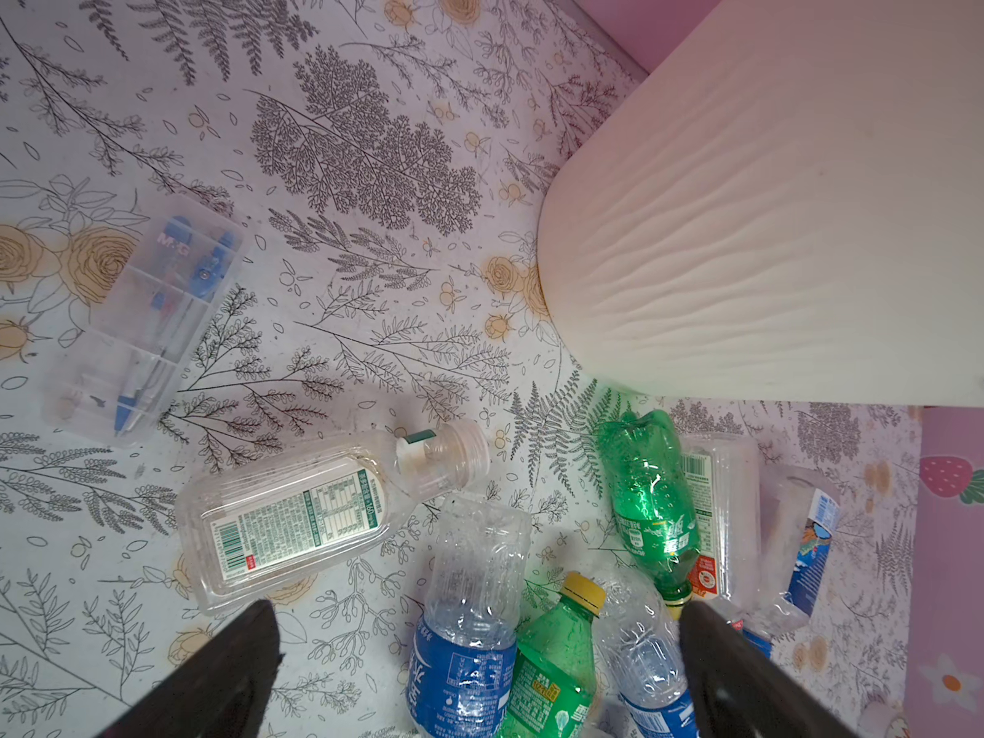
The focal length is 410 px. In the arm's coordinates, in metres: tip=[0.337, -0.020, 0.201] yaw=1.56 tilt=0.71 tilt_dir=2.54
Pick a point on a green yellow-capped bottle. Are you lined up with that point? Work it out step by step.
Green yellow-capped bottle: at (555, 682)
Going straight down, the gripper lands at: (364, 520)
Gap right in the image ~ 0.126 m
Gap up in the image ~ -0.109 m
Image right, in the arm's axes = (cos(yaw), sin(yaw)) = (cos(1.56), sin(1.56)) = (0.011, 1.000)
Image up, in the arm's axes = (-sin(yaw), cos(yaw)) = (-1.000, 0.011)
Move = gap right * image right + gap up * image up = 0.126 * (0.011, 1.000) + (-0.109) * (-1.000, 0.011) = (0.110, 0.125) m
Target = tip + move = (0.337, -0.020) + (0.110, 0.125) = (0.447, 0.105) m
Distance to move = sqrt(0.110**2 + 0.125**2) = 0.167 m
Lined up (within 0.02 m)? 0.167 >= 0.02, so no
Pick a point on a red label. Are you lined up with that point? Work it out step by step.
Red label: at (702, 575)
Going straight down, the gripper lands at: (364, 520)
Gap right in the image ~ 0.284 m
Gap up in the image ~ -0.069 m
Image right, in the arm's axes = (cos(yaw), sin(yaw)) = (cos(1.56), sin(1.56)) = (0.011, 1.000)
Image up, in the arm's axes = (-sin(yaw), cos(yaw)) = (-1.000, 0.011)
Move = gap right * image right + gap up * image up = 0.284 * (0.011, 1.000) + (-0.069) * (-1.000, 0.011) = (0.072, 0.283) m
Target = tip + move = (0.337, -0.020) + (0.072, 0.283) = (0.409, 0.263) m
Distance to move = sqrt(0.072**2 + 0.283**2) = 0.292 m
Lined up (within 0.02 m)? 0.292 >= 0.02, so no
